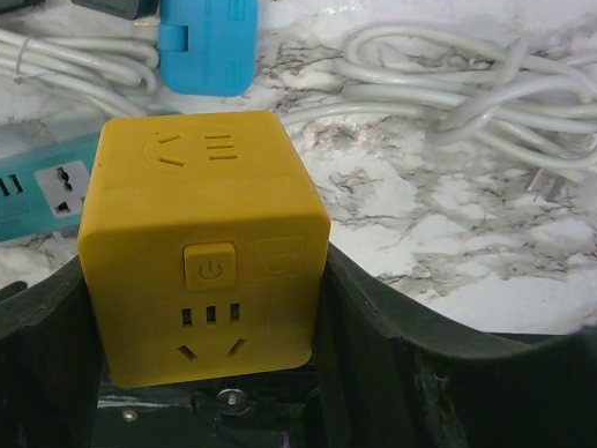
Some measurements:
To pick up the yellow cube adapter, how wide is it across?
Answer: 5.8 centimeters
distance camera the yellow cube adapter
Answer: 10.4 centimeters
